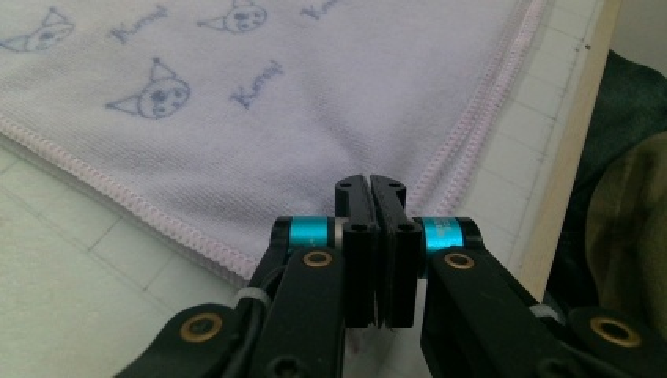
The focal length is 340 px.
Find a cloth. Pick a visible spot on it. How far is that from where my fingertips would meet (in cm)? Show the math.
Where the fingertips would meet: pixel (362, 211), depth ≈ 11.4 cm
Cloth: pixel (210, 106), depth ≈ 13.7 cm
Ahead = object depth - fingertip depth = 13.7 - 11.4 = 2.3 cm
Right of the fingertips ≈ -5.9 cm
Down from the fingertips ≈ -4.1 cm
Total distance = √(ahead² + right² + down²) = √(2.3² + (-5.9)² + (-4.1)²) = 7.5 cm
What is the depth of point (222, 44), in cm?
15.1
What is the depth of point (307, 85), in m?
0.146
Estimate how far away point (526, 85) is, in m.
0.154
